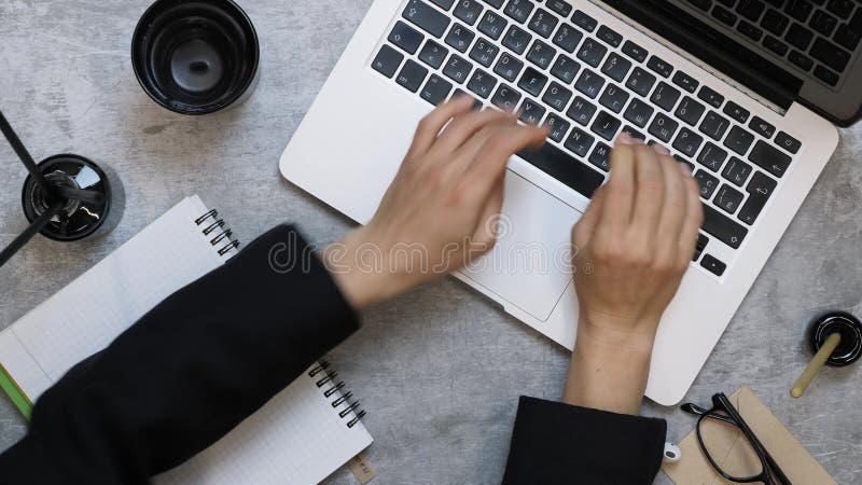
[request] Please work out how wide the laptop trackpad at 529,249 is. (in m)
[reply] around 0.085m
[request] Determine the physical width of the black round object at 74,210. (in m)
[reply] around 0.071m
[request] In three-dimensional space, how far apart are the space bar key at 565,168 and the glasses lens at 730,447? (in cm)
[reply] around 23.3cm
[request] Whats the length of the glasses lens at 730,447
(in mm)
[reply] around 54mm
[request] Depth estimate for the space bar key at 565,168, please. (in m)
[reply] around 0.795m
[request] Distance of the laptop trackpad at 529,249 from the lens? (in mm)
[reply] around 798mm
